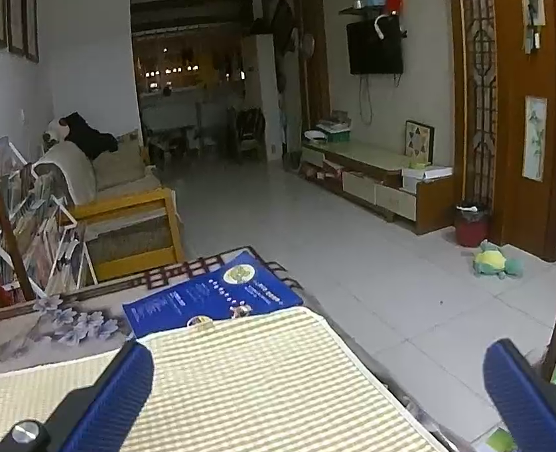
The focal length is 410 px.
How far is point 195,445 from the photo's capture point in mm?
380

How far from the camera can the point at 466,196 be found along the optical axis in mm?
2543

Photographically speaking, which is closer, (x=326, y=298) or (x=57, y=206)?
(x=57, y=206)

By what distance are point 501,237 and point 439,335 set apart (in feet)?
3.534

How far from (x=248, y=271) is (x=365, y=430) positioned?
0.396 metres

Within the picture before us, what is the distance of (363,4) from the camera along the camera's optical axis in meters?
2.856

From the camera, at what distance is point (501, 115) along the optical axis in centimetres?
211.7

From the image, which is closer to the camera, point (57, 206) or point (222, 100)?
point (57, 206)

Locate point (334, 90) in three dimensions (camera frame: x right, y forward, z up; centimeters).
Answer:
(55.7, 395.9, 137.5)

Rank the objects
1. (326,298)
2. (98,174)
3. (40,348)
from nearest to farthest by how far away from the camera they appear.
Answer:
(40,348) < (326,298) < (98,174)

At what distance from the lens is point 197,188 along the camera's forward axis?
4.223m

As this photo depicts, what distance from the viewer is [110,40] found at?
10.530ft

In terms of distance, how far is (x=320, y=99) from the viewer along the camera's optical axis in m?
4.237

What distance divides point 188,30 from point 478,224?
4.665 meters

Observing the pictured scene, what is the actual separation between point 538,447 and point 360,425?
351 mm

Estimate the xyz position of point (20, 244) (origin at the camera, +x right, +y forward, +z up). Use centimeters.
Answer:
(-87.0, 117.4, -6.0)

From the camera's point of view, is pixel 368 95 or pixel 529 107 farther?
pixel 368 95

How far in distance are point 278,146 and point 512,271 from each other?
11.953 ft

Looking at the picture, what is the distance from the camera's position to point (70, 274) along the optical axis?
1.454 metres

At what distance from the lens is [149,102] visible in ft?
17.930

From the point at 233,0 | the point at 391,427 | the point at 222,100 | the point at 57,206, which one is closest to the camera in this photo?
the point at 391,427

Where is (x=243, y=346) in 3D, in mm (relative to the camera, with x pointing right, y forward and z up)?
(-48, 530, -160)

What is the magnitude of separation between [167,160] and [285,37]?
2389 millimetres
